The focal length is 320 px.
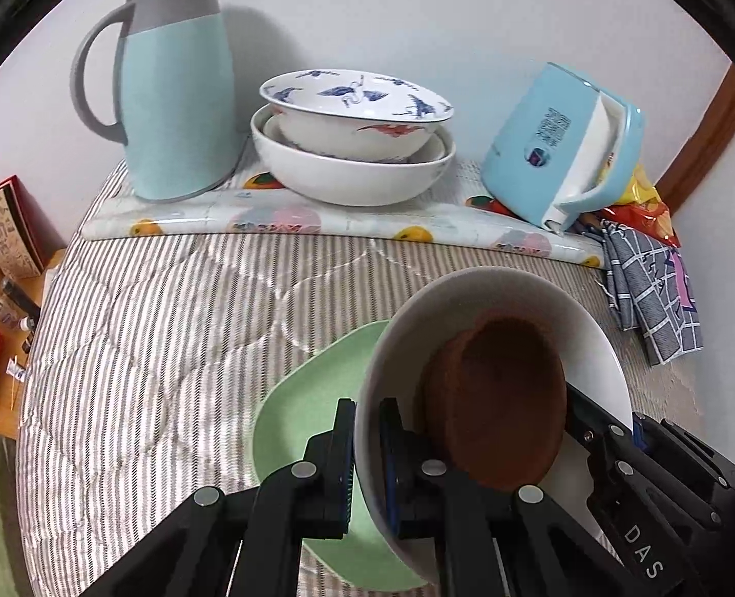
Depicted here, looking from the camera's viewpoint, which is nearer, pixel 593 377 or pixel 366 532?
pixel 593 377

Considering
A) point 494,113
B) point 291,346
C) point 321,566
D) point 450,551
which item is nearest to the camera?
point 450,551

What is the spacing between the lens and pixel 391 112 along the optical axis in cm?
31.6

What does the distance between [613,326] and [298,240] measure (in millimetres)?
373

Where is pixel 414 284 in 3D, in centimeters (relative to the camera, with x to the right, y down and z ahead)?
(4.0, -1.2, 26.5)

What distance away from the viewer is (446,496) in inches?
2.48

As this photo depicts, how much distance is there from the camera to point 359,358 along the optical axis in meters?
0.192

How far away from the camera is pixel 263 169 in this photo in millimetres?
315

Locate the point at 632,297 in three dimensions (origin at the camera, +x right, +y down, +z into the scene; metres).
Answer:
(0.325, -0.011, 0.285)

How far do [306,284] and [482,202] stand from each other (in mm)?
245

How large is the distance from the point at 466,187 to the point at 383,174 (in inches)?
7.35

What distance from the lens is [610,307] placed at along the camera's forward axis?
0.314 m

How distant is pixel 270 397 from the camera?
0.158 metres

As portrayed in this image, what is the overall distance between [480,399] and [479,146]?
0.412 metres

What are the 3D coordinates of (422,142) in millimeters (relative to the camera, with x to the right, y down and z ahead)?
(48, -137, 248)

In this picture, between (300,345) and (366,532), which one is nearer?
(366,532)

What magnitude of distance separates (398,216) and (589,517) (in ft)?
0.857

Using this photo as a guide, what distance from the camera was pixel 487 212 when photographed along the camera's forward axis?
323 mm

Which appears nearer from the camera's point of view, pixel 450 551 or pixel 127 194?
pixel 450 551

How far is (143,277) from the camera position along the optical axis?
0.726 ft

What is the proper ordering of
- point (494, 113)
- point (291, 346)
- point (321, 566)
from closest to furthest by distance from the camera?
point (321, 566), point (291, 346), point (494, 113)

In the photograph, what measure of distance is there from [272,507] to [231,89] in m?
0.333

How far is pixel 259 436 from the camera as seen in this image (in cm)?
14.6
